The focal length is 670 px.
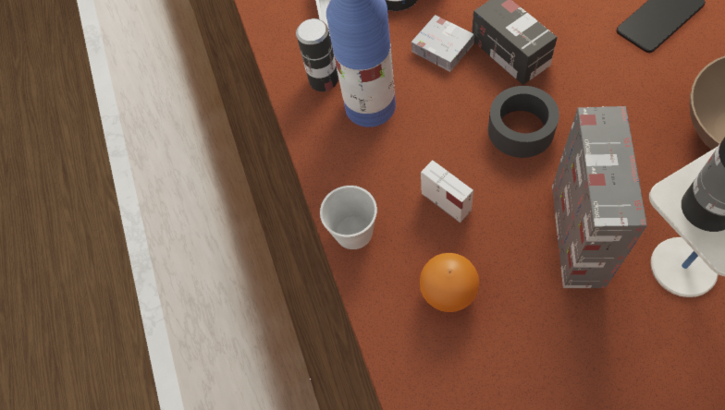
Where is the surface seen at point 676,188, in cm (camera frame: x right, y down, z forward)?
(36.4, -1.9, 78.0)

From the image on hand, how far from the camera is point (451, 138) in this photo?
1116 millimetres

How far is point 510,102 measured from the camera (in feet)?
3.612

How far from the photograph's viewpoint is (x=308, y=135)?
3.759ft

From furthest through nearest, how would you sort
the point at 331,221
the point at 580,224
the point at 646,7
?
the point at 646,7 → the point at 331,221 → the point at 580,224

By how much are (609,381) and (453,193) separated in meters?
0.337

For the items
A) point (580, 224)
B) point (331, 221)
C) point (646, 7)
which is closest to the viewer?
point (580, 224)

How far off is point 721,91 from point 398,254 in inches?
23.07

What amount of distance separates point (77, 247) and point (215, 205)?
107.0cm

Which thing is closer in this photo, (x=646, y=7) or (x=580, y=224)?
(x=580, y=224)

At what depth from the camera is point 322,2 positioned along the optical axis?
1.276 m

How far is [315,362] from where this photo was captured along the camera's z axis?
1.854 m

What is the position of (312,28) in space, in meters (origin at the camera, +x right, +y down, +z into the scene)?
(-0.081, -0.285, 1.077)

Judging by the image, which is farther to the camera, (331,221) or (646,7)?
(646,7)

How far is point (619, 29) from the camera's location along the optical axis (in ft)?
3.848

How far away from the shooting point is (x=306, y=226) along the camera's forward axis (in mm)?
2046

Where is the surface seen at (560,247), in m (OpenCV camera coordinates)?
(0.293, 0.064, 0.994)

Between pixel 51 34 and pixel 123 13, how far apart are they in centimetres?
174.8

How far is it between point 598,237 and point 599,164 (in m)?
0.090

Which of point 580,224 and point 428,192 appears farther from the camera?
point 428,192

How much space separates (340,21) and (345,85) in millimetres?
144

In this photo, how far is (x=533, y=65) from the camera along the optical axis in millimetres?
1115

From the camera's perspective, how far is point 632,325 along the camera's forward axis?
948 millimetres
